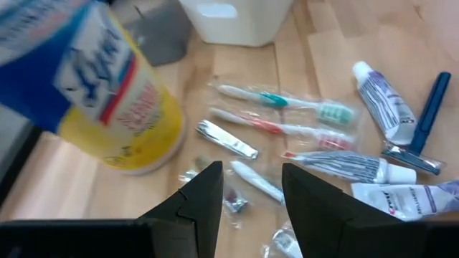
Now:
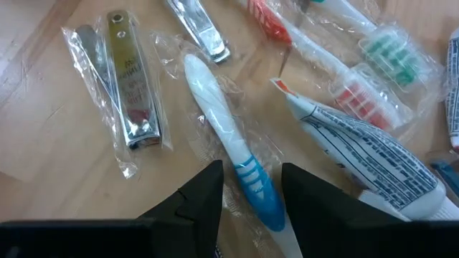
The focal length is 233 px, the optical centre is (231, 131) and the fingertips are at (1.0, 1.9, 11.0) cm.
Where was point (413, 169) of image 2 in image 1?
[364, 160]
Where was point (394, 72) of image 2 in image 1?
[337, 120]
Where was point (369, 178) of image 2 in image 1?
[349, 174]
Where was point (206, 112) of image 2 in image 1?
[250, 181]
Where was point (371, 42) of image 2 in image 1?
[319, 112]
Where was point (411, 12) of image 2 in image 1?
[332, 87]
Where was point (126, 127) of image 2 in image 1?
[230, 205]
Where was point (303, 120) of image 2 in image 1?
[305, 164]
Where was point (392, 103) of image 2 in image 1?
[345, 134]
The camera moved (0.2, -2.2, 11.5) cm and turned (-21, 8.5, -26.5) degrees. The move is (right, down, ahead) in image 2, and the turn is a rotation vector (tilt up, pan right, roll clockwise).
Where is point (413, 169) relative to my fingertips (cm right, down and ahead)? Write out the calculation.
Same point in image 1: (364, 160)
Lens distortion: small
Corrected for the turn = (364, 160) rotated by (21, -8.5, 26.5) degrees = (315, 122)
Parallax in x = 315 - 413 = -98 px
Pixels from centre = 315 - 231 = 84 px
Depth = (focal length × move right - pixels from centre × move ahead) / parallax = (233 × 0.2 - 84 × 11.5) / (-98) = (46.6 - 966) / (-98) = -919.4 / (-98) = 9.4 cm
Right of the camera = (x - centre x) × depth / focal length = (413 - 231) × 9.4 / 233 = 7.3 cm
Down from the camera = (y - centre y) × depth / focal length = (169 - 131) × 9.4 / 233 = 1.5 cm
From the fingertips = (right, down, depth) - fingertips = (7.3, 1.5, 9.4) - (1.0, 1.9, 11.0) = (6.3, -0.4, -1.6) cm
Would the fingertips close on that exact spot? no
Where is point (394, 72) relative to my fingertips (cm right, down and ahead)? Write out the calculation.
Same point in image 1: (337, 120)
Lens distortion: small
Corrected for the turn = (337, 120) rotated by (21, -8.5, 26.5) degrees = (316, 78)
Parallax in x = 316 - 394 = -78 px
Pixels from centre = 316 - 231 = 85 px
Depth = (focal length × move right - pixels from centre × move ahead) / parallax = (233 × 0.2 - 85 × 11.5) / (-78) = (46.6 - 977.5) / (-78) = -930.9 / (-78) = 11.9 cm
Right of the camera = (x - centre x) × depth / focal length = (394 - 231) × 11.9 / 233 = 8.3 cm
Down from the camera = (y - centre y) × depth / focal length = (72 - 131) × 11.9 / 233 = -3.0 cm
From the fingertips = (right, down, depth) - fingertips = (8.3, -3.0, 11.9) - (1.0, 1.9, 11.0) = (7.3, -4.9, 0.9) cm
Would the fingertips close on that exact spot? no
